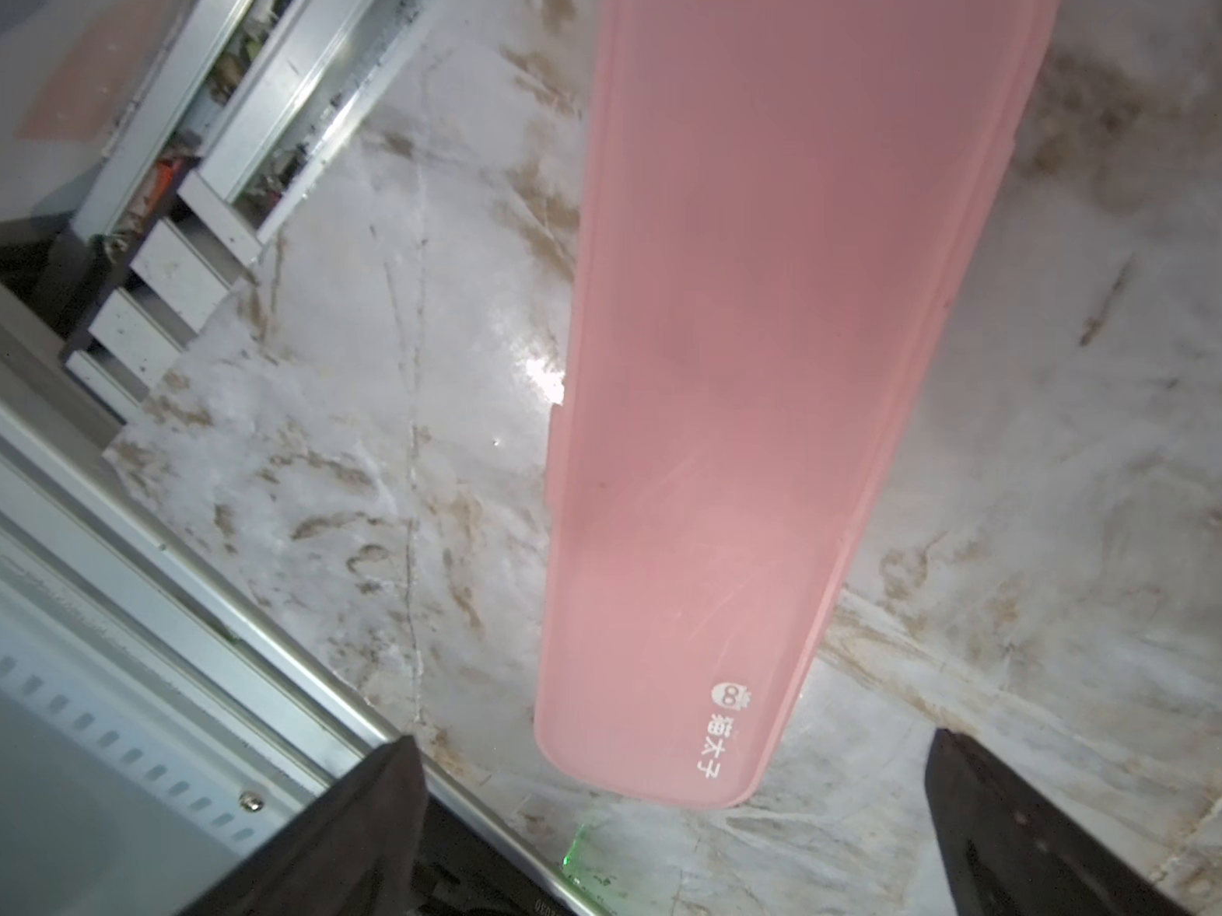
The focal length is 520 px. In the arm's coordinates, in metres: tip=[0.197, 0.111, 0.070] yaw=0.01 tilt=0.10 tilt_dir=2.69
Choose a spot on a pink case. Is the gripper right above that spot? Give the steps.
Pink case: at (805, 117)
Where the gripper would land: (691, 595)
Gap right in the image ≈ 0.020 m
Gap up in the image ≈ 0.100 m
Image right, in the arm's axes = (cos(yaw), sin(yaw)) = (cos(0.01), sin(0.01)) = (1.000, 0.010)
Image up, in the arm's axes = (-sin(yaw), cos(yaw)) = (-0.010, 1.000)
Move = gap right × image right + gap up × image up = 0.020 × (1.000, 0.010) + 0.100 × (-0.010, 1.000) = (0.019, 0.100) m
New position = tip + move = (0.197, 0.111) + (0.019, 0.100) = (0.216, 0.211) m
Length of the move = √(0.019² + 0.100²) = 0.102 m
Lined up (within 0.02 m)? 0.102 ≥ 0.02, so no
